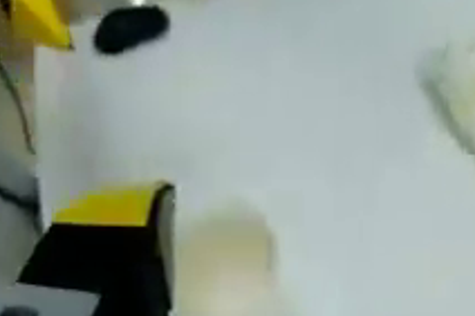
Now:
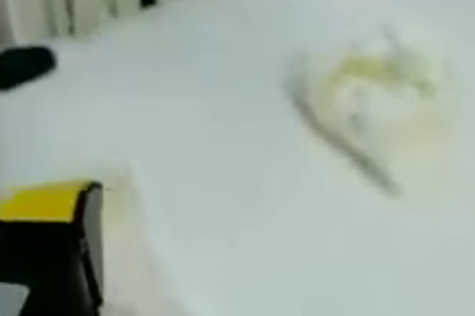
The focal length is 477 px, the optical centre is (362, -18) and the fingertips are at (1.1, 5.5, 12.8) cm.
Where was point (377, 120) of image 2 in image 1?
out of view
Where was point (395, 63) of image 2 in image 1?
out of view
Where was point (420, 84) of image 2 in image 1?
out of view
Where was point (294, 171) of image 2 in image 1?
[423, 171]
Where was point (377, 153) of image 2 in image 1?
out of view
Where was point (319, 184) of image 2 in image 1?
[451, 196]
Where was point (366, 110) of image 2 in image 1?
out of view
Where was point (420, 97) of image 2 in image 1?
out of view
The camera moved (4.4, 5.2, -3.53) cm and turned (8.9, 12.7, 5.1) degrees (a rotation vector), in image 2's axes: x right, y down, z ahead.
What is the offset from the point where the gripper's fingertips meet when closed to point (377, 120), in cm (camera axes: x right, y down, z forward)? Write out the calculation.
Same point in image 1: out of view, so can't triangulate
Estimated depth: about 33.3 cm
Right of the camera: about 1.1 cm
Down from the camera: about 10.0 cm
Offset = (right, down, depth) - fingertips = (1.1, 10.0, 33.3) - (1.1, 5.5, 12.8) = (0.0, 4.5, 20.5) cm
Is that point where the fingertips would close? no
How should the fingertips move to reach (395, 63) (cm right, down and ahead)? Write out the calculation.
Same point in image 1: out of view, so can't triangulate
Estimated depth: about 39.5 cm
Right of the camera = (x - centre x) * depth / focal length = (395 - 362) * 39.5 / 477 = 2.7 cm
Down from the camera = (y - centre y) * depth / focal length = (63 - (-18)) * 39.5 / 477 = 6.7 cm
Offset = (right, down, depth) - fingertips = (2.7, 6.7, 39.5) - (1.1, 5.5, 12.8) = (1.6, 1.2, 26.7) cm
Is that point where the fingertips would close? no
